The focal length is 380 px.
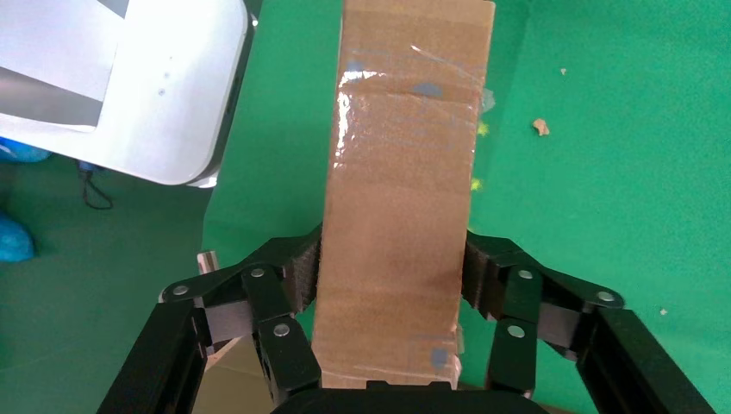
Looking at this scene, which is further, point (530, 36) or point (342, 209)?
point (530, 36)

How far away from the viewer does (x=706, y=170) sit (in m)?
0.348

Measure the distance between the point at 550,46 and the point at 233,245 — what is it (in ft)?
1.249

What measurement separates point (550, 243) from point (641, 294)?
98 mm

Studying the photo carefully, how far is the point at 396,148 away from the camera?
132 mm

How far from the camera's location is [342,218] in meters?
0.134

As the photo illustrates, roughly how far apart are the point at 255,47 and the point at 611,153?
373 millimetres

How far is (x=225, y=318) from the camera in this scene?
0.107 meters

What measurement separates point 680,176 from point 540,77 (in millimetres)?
161

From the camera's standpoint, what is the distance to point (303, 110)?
1.279 ft

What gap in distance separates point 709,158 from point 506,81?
7.84 inches

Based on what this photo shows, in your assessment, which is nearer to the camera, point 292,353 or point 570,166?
point 292,353

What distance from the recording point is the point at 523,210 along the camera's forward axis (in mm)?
370

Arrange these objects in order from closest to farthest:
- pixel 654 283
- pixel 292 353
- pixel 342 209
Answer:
pixel 292 353, pixel 342 209, pixel 654 283

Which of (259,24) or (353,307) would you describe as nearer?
(353,307)

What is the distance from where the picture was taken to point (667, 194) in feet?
1.157

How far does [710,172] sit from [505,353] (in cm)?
39.7

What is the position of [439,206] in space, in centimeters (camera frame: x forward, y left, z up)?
(13.3, -2.5, 0.2)

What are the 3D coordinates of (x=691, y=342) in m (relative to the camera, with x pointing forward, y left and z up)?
(0.353, -0.307, -0.125)

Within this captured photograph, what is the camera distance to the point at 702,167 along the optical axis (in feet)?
1.143

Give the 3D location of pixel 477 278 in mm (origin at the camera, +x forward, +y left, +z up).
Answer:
(132, -38, -23)

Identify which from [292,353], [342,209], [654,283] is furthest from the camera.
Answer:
[654,283]

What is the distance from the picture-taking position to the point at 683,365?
356mm
